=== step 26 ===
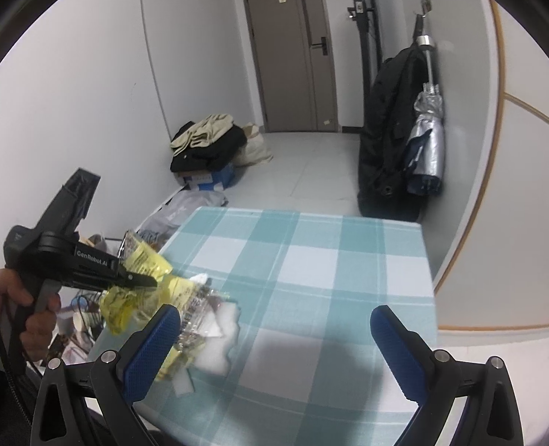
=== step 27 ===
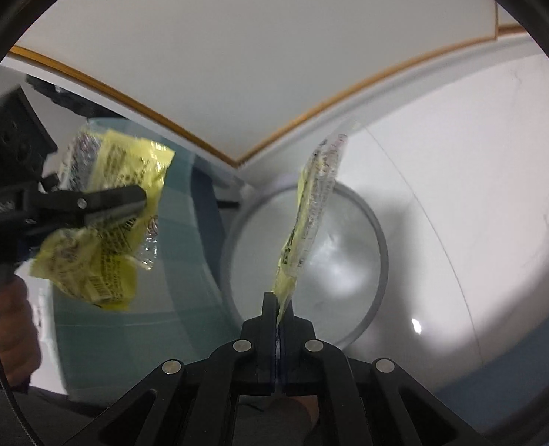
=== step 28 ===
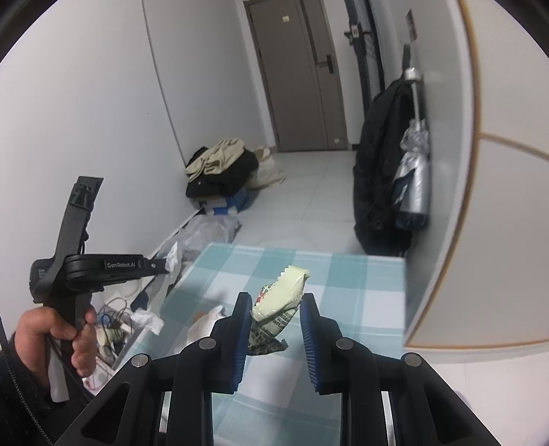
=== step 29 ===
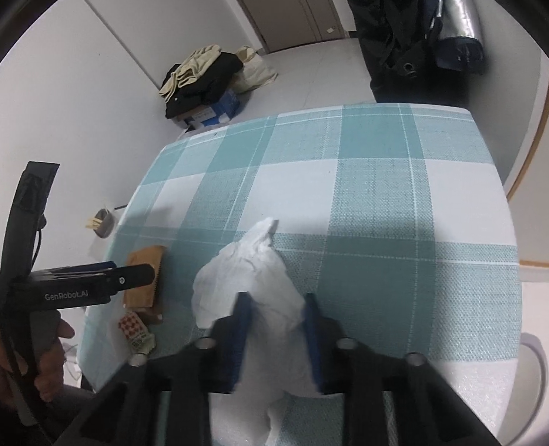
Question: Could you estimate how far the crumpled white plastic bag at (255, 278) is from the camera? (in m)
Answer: approximately 0.143 m

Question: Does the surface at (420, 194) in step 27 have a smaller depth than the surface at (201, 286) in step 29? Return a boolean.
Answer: false

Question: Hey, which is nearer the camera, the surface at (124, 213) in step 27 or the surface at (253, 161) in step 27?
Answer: the surface at (124, 213) in step 27

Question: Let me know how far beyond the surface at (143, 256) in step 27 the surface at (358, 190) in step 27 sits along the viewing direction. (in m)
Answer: approximately 0.326 m

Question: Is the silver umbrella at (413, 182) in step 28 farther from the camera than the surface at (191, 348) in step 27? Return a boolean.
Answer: true

